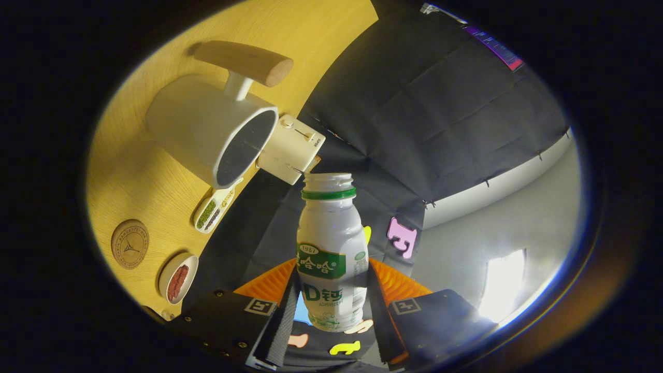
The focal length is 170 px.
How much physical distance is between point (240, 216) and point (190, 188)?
46.5 centimetres

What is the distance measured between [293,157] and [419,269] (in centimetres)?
187.6

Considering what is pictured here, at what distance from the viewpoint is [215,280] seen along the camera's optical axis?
476 millimetres

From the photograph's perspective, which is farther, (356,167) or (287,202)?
(356,167)

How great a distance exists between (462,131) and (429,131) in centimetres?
17.7

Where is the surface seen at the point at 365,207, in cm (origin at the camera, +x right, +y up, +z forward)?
(16.3, -8.6, 89.0)

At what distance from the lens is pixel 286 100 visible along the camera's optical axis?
0.368m

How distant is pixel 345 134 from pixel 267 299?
89.5cm

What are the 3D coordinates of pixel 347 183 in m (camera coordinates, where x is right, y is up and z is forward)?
(0.008, 0.007, 0.105)

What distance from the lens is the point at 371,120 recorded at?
2.388 ft

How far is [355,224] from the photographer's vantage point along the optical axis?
0.349 feet

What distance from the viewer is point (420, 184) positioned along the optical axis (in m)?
0.982

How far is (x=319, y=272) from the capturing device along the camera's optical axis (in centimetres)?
9.9

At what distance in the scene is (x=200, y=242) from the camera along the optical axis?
31.7cm

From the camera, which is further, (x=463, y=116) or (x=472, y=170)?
(x=472, y=170)

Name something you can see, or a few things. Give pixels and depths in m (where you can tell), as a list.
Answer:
- white cup (207, 129): 0.069 m
- round coaster (130, 244)
- little juice bottle (331, 254): 0.097 m

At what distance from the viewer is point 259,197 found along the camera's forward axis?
667 mm

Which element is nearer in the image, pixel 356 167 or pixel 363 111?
pixel 363 111
